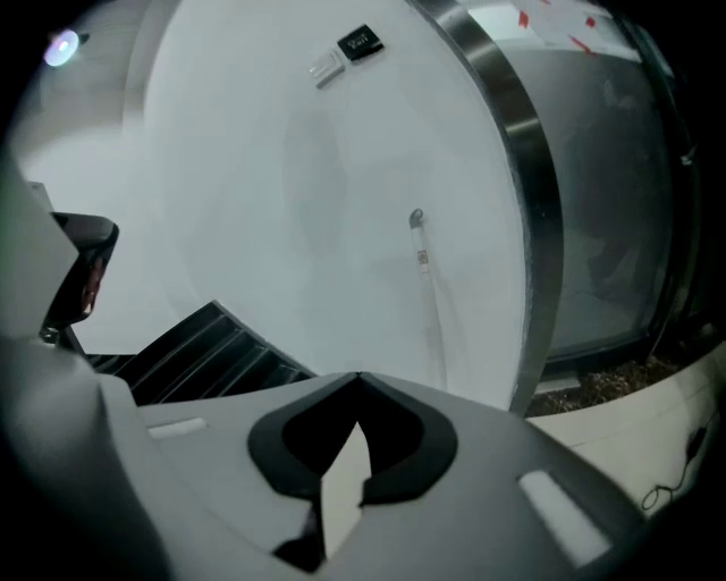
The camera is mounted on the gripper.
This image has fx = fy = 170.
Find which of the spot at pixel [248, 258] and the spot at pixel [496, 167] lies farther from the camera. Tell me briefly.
The more distant is the spot at pixel [248, 258].

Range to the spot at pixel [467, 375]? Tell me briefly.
0.49 meters, roughly.

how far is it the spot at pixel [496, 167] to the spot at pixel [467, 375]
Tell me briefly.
Around 0.59 meters.

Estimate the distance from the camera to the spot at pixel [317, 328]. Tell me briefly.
Roughly 0.72 meters from the viewpoint.

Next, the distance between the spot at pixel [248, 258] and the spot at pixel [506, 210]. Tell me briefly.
0.92 meters or so.

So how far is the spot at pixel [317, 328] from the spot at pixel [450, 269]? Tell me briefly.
Around 0.58 meters.

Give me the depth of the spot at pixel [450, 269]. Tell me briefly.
I'd say 0.38 meters.

